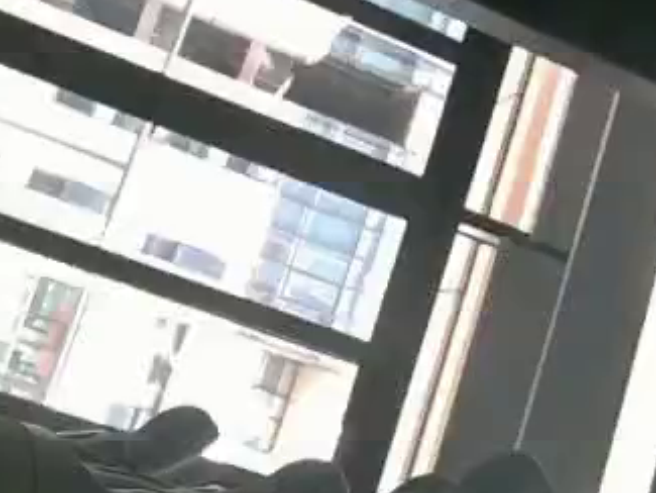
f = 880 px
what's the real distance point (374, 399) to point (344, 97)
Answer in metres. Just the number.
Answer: 0.95
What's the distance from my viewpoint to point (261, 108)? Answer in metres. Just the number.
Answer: 2.73
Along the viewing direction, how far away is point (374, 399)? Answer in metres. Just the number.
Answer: 2.73
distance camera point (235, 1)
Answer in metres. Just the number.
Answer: 2.73
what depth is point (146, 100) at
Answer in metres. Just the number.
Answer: 2.65
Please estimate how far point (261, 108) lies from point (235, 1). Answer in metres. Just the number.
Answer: 0.34
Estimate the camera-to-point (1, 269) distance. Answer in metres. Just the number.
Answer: 2.60
